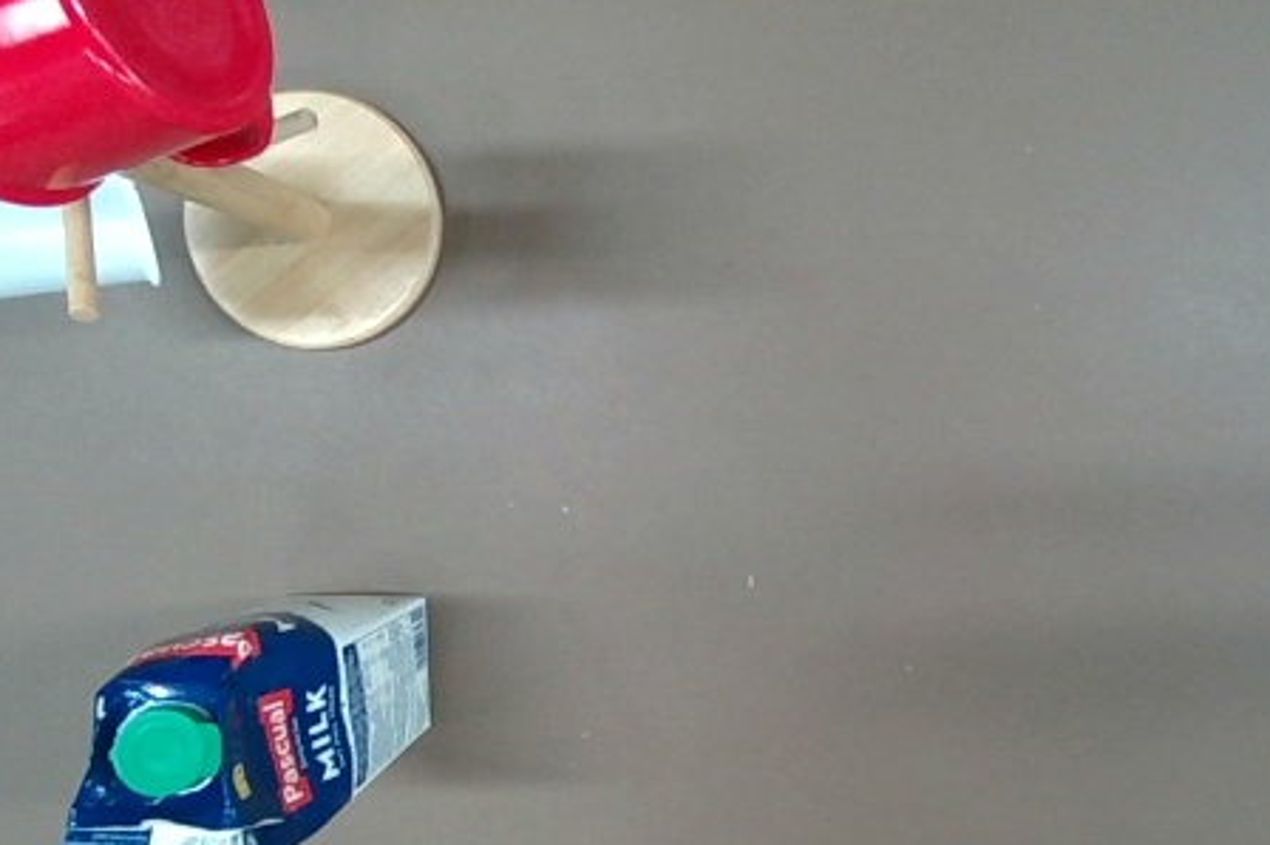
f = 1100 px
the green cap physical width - 37 mm.
